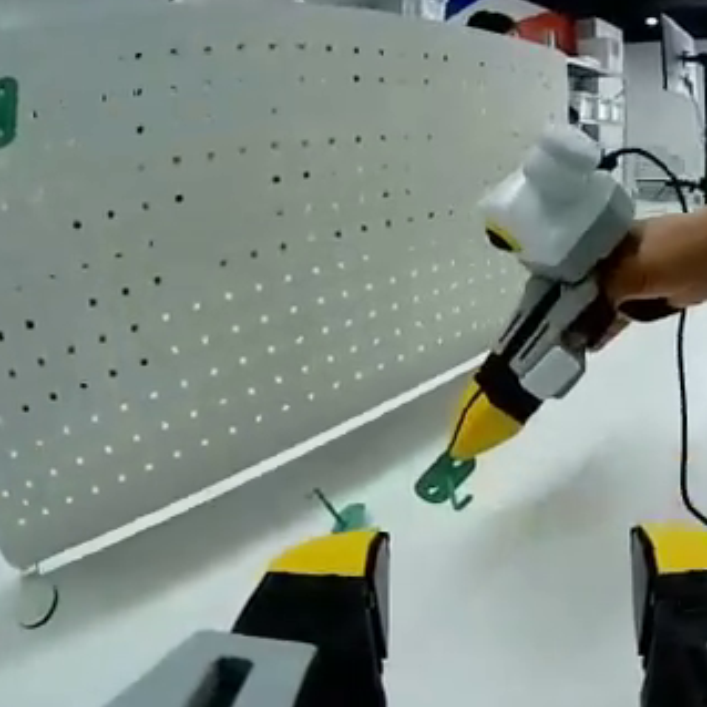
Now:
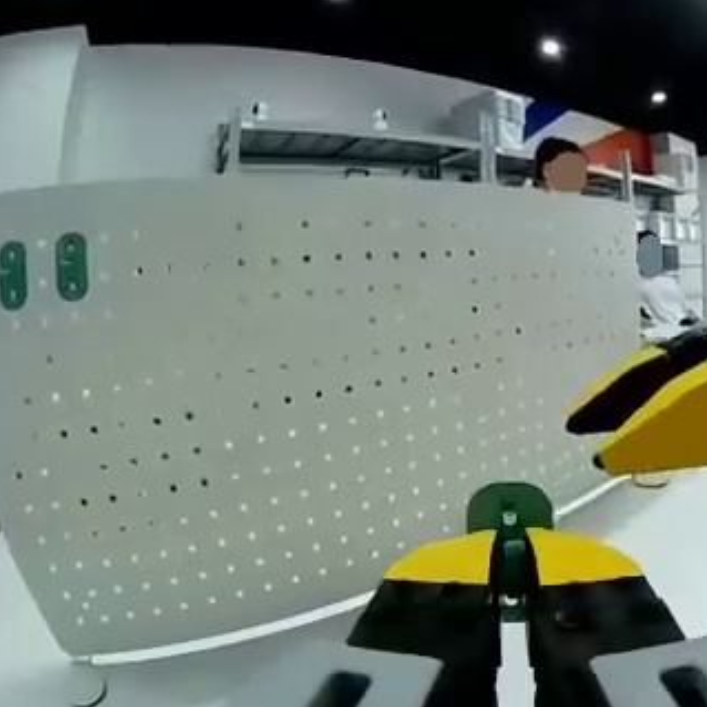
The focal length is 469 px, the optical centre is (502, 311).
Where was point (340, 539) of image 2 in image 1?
[282, 408]
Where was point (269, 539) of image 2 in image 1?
[211, 415]
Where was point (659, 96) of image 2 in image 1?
out of view
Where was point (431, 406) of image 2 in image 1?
[365, 261]
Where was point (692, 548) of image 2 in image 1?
[633, 403]
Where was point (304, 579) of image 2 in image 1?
[250, 453]
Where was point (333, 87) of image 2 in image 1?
out of view
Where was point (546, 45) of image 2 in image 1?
out of view
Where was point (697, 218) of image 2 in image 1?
[620, 100]
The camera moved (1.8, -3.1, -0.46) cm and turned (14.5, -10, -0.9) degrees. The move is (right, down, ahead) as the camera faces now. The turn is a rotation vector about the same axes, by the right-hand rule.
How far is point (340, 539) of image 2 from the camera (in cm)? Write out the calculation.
Same point in image 1: (282, 408)
Lens distortion: too large to triangulate
Depth ≈ 34.5 cm
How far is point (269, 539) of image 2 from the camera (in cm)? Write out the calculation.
Same point in image 1: (211, 415)
Lens distortion: too large to triangulate
Depth ≈ 30.5 cm
